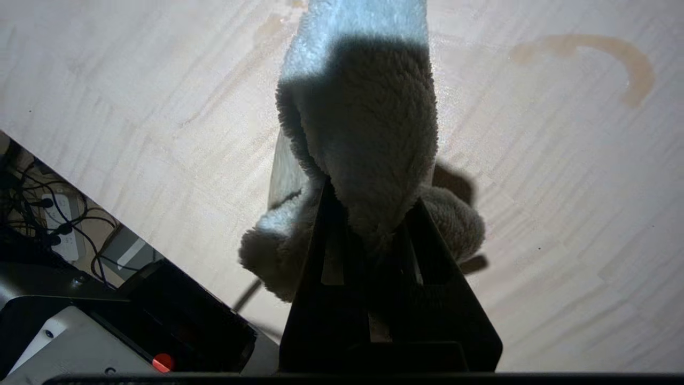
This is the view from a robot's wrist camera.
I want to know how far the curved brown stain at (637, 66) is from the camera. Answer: 210 mm
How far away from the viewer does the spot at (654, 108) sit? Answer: 215 mm
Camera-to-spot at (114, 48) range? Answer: 228 mm
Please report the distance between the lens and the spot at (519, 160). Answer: 228 mm
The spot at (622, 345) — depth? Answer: 255 mm
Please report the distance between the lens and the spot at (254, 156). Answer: 239 mm
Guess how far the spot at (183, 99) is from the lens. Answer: 233 mm
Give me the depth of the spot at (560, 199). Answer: 232 mm
